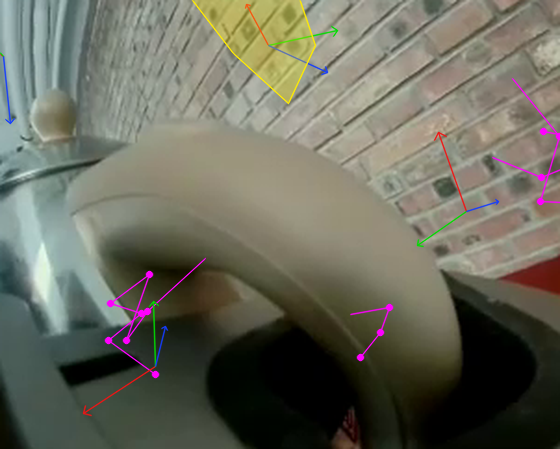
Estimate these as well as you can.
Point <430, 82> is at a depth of 36.8 centimetres.
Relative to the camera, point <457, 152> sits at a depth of 40.3 centimetres.
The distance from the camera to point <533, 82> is 25.7 centimetres.
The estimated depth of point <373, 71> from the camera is 42.7 centimetres.
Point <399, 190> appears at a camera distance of 52.5 centimetres.
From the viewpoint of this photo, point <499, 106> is 31.2 centimetres away.
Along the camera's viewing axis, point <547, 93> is 24.9 centimetres out.
